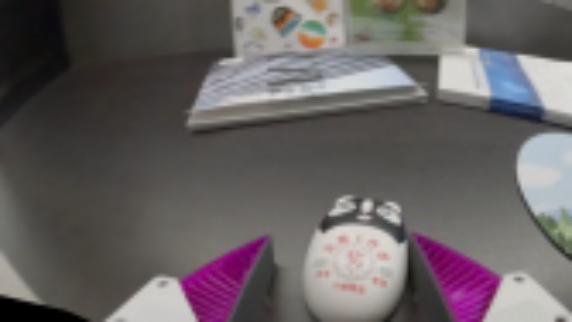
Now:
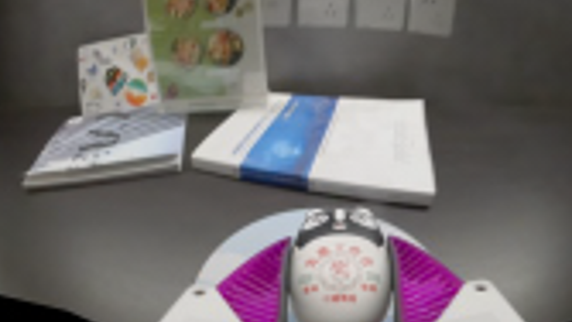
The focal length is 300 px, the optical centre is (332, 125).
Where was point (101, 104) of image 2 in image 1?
[264, 45]
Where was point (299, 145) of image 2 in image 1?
[521, 85]
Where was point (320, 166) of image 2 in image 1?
[547, 101]
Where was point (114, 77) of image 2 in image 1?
[284, 17]
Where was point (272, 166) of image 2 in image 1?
[514, 98]
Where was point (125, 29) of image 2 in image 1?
out of view
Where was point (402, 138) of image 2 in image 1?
out of view
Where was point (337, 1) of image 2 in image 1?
out of view
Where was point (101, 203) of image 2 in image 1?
[349, 134]
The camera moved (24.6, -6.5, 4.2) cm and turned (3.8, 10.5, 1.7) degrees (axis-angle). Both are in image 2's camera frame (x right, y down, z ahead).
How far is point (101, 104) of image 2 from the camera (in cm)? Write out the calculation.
Match in image 1: (264, 45)
Lens distortion: too large to triangulate
Depth ≈ 47.8 cm
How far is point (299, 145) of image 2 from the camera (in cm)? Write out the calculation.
Match in image 1: (521, 85)
Lens distortion: too large to triangulate
Depth ≈ 38.6 cm
